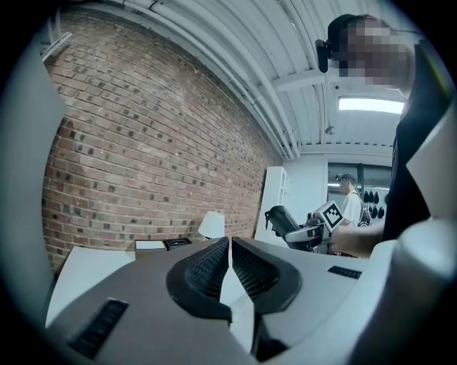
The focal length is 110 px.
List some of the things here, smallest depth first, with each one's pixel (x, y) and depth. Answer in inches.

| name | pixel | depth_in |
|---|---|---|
| white table lamp | [212, 226] | 31.0 |
| white bookshelf | [277, 186] | 64.9 |

